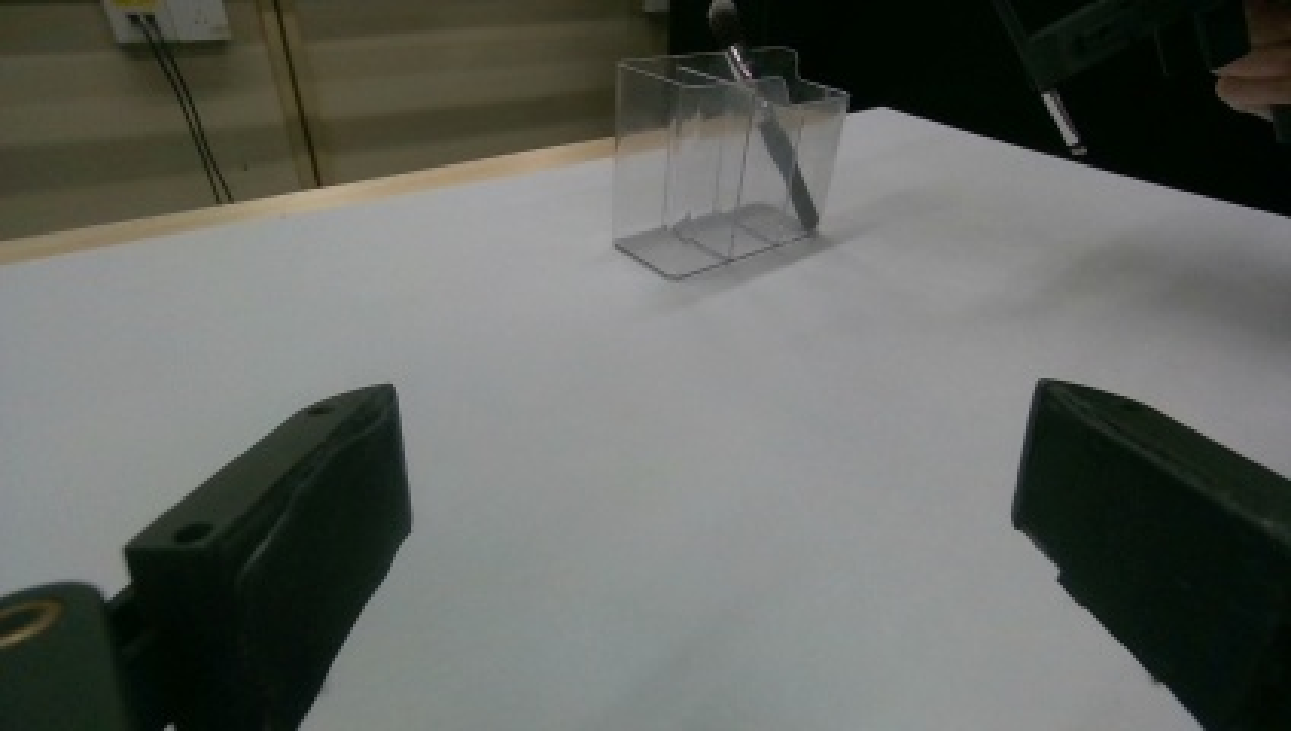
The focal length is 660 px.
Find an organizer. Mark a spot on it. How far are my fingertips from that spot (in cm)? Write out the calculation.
Where the fingertips would meet: at (706, 404), depth ~ 11.2 cm
Organizer: at (686, 169), depth ~ 32.2 cm
Forward = object depth - fingertip depth = 32.2 - 11.2 = 21.0 cm
Right of the fingertips ~ 1.0 cm
Down from the fingertips ~ -10.3 cm
Total distance = sqrt(forward**2 + right**2 + down**2) = sqrt(21.0**2 + 1.0**2 + (-10.3)**2) = 23.4 cm
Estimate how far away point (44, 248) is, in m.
0.387
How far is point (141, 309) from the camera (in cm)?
30.1
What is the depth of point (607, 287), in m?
0.345
